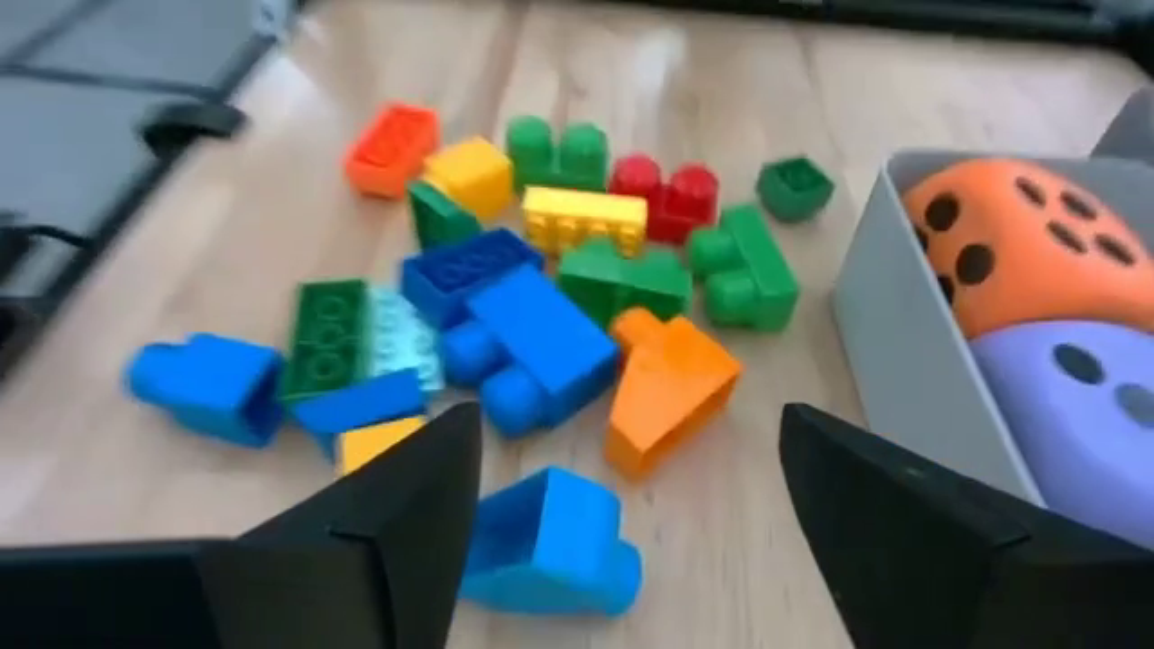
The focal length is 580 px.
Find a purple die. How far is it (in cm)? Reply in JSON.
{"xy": [1068, 368], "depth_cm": 18.9}
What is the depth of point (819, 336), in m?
0.30
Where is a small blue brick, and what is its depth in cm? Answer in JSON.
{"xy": [554, 566], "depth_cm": 16.4}
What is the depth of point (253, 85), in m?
0.41
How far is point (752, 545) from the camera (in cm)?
23.2
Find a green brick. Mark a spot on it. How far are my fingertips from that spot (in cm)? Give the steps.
Where the fingertips would meet: at (637, 427), depth ~ 10.9 cm
Green brick: at (740, 264), depth ~ 29.5 cm
Forward = object depth - fingertip depth = 29.5 - 10.9 = 18.6 cm
Right of the fingertips ~ 7.0 cm
Down from the fingertips ~ -5.1 cm
Straight-line distance = sqrt(forward**2 + right**2 + down**2) = sqrt(18.6**2 + 7.0**2 + (-5.1)**2) = 20.5 cm
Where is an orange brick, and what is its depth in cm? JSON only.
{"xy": [682, 370], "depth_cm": 24.4}
